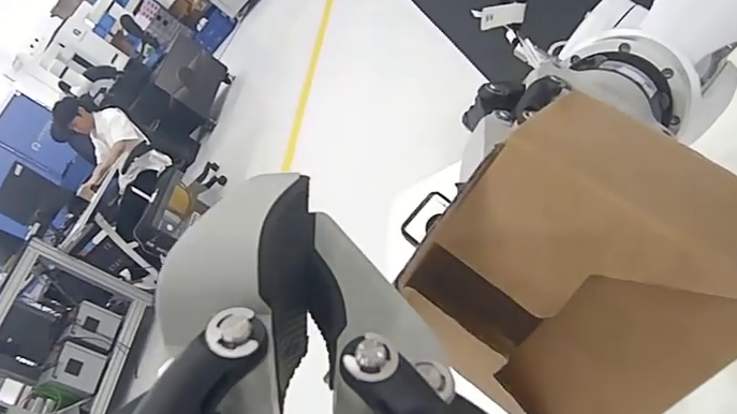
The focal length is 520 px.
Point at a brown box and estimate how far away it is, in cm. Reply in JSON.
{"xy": [603, 268], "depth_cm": 13.8}
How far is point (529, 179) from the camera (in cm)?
14.6
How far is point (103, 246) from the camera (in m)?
3.339
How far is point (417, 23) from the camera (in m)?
2.564
